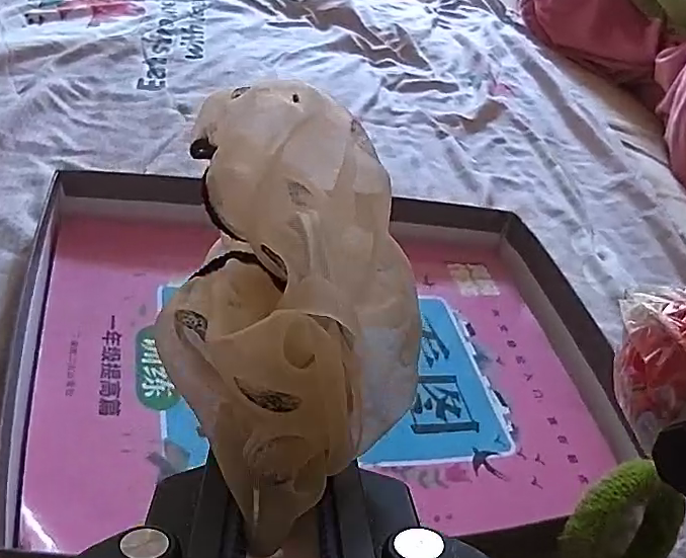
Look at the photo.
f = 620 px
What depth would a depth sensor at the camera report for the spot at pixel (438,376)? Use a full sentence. The estimated depth of the spot at pixel (438,376) from the camera is 323 millimetres.
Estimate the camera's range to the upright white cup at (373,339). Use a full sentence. I can't find the upright white cup in this picture.
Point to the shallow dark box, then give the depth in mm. (26,364), 243 millimetres
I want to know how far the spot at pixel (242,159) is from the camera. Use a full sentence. The spot at pixel (242,159) lies at roughly 98 millimetres from the camera.
